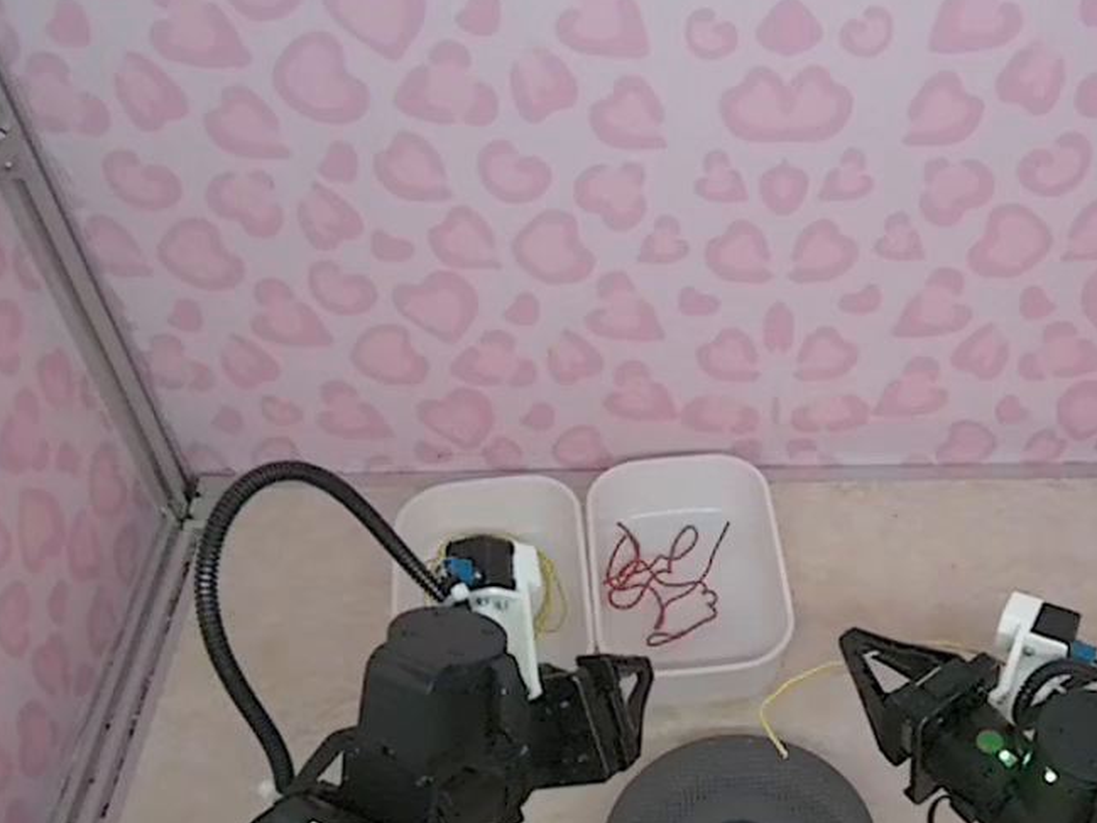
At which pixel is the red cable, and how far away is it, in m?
(631, 573), 1.144 m
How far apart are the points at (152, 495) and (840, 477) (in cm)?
67.4
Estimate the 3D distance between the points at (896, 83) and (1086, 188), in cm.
18.7
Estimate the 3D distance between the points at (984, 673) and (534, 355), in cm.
59.4
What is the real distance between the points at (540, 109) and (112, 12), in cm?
31.1
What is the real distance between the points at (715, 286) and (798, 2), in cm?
25.3
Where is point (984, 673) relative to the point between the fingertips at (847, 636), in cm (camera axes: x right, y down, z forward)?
7.0, 1.8, -8.6
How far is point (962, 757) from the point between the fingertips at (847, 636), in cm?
12.3
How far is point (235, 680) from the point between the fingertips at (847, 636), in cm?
38.9
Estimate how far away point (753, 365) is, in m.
1.176
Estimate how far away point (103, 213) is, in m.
1.039
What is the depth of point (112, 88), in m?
0.957
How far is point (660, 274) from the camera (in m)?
1.091
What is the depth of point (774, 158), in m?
1.017
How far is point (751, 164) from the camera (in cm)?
101.7
